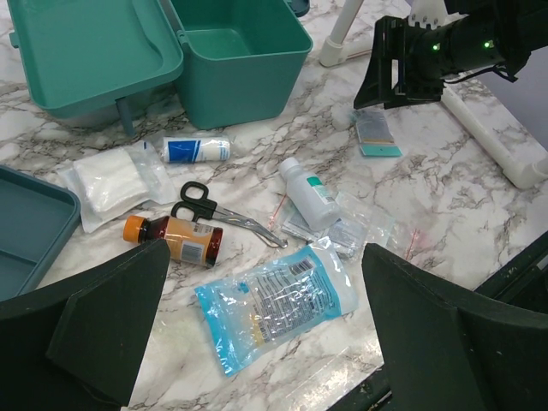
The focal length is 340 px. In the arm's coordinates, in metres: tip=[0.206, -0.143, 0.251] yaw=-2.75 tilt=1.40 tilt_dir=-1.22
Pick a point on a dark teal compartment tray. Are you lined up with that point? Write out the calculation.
Dark teal compartment tray: at (38, 211)
Spot straight below the gripper: (213, 335)
Gap right in the image ≈ -0.199 m
Gap up in the image ≈ 0.118 m
Image right, in the arm's axes = (cos(yaw), sin(yaw)) = (cos(-2.75), sin(-2.75)) = (-0.924, -0.382)
Image up, in the arm's axes = (-sin(yaw), cos(yaw)) = (0.382, -0.924)
Move = gap right × image right + gap up × image up = -0.199 × (-0.924, -0.382) + 0.118 × (0.382, -0.924) = (0.229, -0.033) m
Goal = tip + move = (0.206, -0.143) + (0.229, -0.033) = (0.435, -0.176) m
Length of the move = √(0.229² + (-0.033)²) = 0.231 m
Lined up (within 0.02 m)? 0.231 ≥ 0.02, so no
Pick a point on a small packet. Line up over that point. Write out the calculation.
Small packet: at (261, 307)
Spot straight below the gripper: (213, 335)
Gap right in the image ≈ 0.048 m
Gap up in the image ≈ 0.030 m
Image right, in the arm's axes = (cos(yaw), sin(yaw)) = (cos(-2.75), sin(-2.75)) = (-0.924, -0.382)
Image up, in the arm's axes = (-sin(yaw), cos(yaw)) = (0.382, -0.924)
Move = gap right × image right + gap up × image up = 0.048 × (-0.924, -0.382) + 0.030 × (0.382, -0.924) = (-0.033, -0.046) m
Goal = tip + move = (0.206, -0.143) + (-0.033, -0.046) = (0.173, -0.189) m
Length of the move = √((-0.033)² + (-0.046)²) = 0.057 m
Lined up already (within 0.02 m)? 0.057 ≥ 0.02, so no
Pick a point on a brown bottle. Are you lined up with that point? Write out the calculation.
Brown bottle: at (193, 241)
Spot straight below the gripper: (213, 335)
Gap right in the image ≈ -0.033 m
Gap up in the image ≈ 0.086 m
Image right, in the arm's axes = (cos(yaw), sin(yaw)) = (cos(-2.75), sin(-2.75)) = (-0.924, -0.382)
Image up, in the arm's axes = (-sin(yaw), cos(yaw)) = (0.382, -0.924)
Move = gap right × image right + gap up × image up = -0.033 × (-0.924, -0.382) + 0.086 × (0.382, -0.924) = (0.063, -0.067) m
Goal = tip + move = (0.206, -0.143) + (0.063, -0.067) = (0.269, -0.210) m
Length of the move = √(0.063² + (-0.067)²) = 0.092 m
Lined up (within 0.02 m)? 0.092 ≥ 0.02, so no
